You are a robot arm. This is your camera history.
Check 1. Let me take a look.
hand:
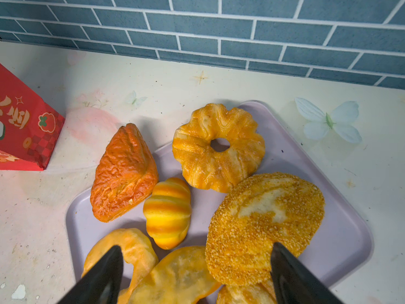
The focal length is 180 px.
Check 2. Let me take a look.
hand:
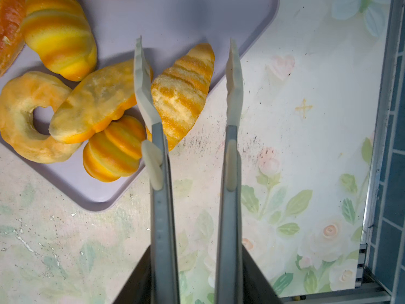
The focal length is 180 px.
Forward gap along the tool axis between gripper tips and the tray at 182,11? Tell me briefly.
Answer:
22.4 centimeters.
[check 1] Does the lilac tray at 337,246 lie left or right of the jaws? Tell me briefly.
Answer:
Easy: right.
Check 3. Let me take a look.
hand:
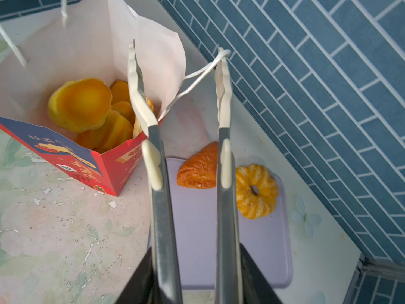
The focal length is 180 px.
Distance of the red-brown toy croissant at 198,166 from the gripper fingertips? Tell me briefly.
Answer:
Around 34.8 centimeters to the red-brown toy croissant at 198,166.
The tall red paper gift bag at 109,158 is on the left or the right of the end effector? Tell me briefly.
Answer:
I'm going with left.
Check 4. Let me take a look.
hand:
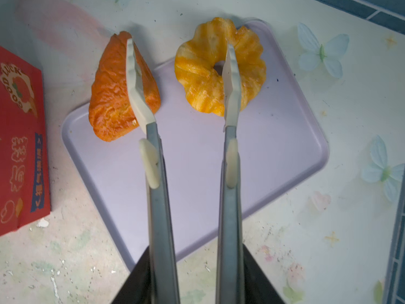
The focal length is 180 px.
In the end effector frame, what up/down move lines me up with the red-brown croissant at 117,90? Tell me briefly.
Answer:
About 4.2 centimeters up.
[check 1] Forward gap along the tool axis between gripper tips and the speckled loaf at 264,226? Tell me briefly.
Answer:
Close to 7.9 centimeters.
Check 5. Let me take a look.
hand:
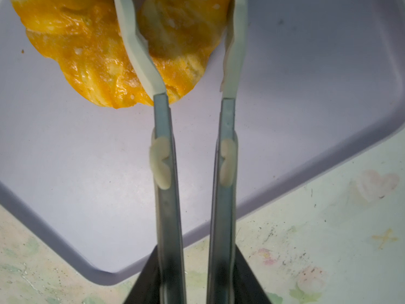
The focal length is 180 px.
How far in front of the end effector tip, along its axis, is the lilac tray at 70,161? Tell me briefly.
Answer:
About 10.2 centimeters.
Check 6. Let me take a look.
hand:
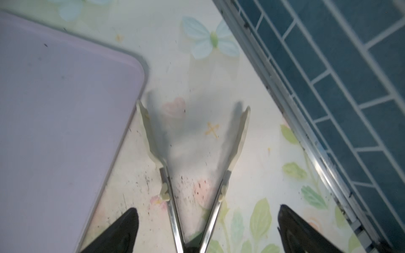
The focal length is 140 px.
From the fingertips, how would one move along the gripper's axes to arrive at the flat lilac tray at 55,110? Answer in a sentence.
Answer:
The flat lilac tray at 55,110 is 21.3 centimeters to the left, 2.3 centimeters up and 13.6 centimeters forward.
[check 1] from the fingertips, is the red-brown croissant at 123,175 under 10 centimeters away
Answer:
no
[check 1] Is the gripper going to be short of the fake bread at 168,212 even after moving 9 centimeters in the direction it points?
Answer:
yes
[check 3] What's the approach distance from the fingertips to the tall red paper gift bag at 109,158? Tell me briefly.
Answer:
That'd be 13.3 centimeters.
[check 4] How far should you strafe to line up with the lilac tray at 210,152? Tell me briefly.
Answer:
Roughly 3.2 centimeters to the right.
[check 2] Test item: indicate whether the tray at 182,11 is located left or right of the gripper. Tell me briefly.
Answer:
Left.
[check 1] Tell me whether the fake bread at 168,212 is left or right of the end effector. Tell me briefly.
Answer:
My answer: left.
